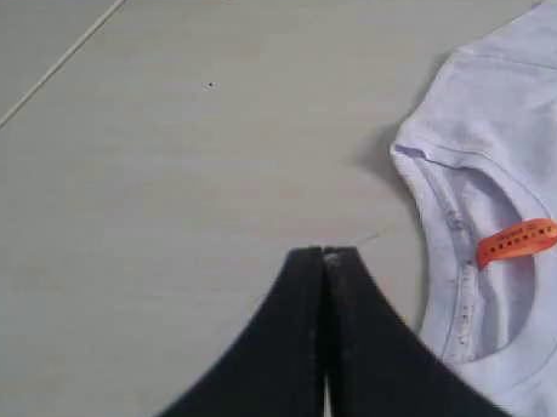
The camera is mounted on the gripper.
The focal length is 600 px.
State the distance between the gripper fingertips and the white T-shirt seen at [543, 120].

roughly 14.5 in

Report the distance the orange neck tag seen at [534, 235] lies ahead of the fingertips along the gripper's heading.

roughly 7.6 in

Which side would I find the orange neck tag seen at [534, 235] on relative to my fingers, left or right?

right

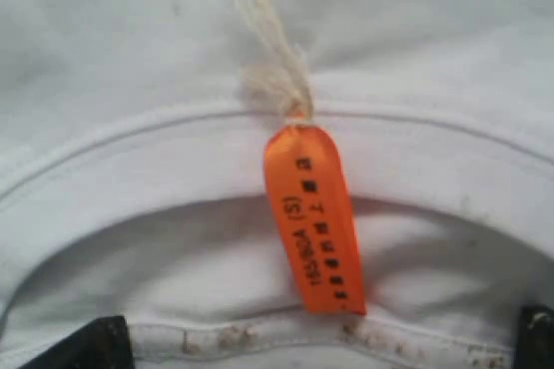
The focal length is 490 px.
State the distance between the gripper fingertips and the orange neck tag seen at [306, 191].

roughly 1.7 in

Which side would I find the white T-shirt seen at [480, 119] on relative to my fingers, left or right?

right

